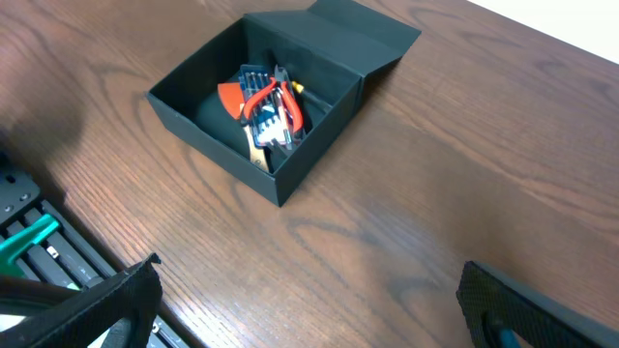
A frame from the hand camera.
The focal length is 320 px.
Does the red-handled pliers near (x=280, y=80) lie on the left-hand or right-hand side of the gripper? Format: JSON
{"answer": "left"}
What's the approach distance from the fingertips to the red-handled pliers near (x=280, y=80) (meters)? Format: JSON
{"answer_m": 0.377}
